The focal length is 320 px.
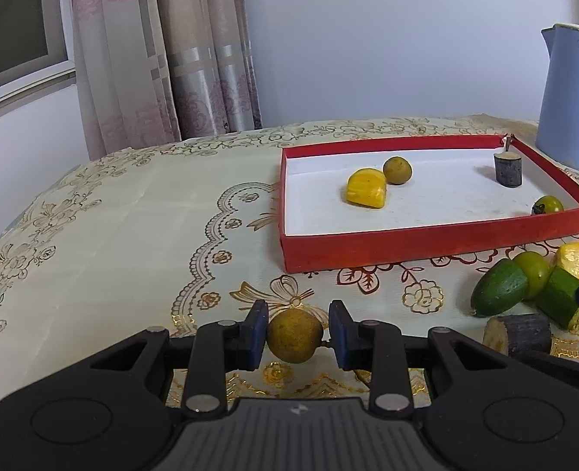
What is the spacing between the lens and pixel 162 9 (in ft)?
2.139

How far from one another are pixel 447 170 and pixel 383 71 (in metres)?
0.842

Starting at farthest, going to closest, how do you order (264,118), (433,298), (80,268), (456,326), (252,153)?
(264,118)
(252,153)
(80,268)
(433,298)
(456,326)

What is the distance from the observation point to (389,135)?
1.542ft

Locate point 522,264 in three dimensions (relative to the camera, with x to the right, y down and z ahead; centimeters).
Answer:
(16.0, 2.1, 18.0)

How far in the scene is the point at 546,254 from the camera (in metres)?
0.217

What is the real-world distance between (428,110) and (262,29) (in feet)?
2.311

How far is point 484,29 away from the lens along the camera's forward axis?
0.764m

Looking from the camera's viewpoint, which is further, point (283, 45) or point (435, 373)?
point (283, 45)

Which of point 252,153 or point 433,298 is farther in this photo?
point 252,153

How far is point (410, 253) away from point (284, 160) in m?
0.184

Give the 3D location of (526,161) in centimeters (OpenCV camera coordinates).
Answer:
(30.5, -9.4, 32.7)

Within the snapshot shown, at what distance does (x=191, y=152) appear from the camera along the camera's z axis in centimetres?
50.8

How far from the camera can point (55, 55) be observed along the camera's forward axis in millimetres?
623

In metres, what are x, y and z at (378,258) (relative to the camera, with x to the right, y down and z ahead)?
(0.066, 0.017, 0.235)

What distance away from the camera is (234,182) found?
0.392m

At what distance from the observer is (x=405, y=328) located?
0.191 meters

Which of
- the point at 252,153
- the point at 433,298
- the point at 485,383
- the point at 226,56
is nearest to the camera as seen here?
the point at 485,383

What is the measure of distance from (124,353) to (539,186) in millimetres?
424

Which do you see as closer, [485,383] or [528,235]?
[485,383]

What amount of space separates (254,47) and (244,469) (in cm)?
134.1

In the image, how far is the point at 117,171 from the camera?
0.484 m

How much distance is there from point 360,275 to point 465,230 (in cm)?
8.8
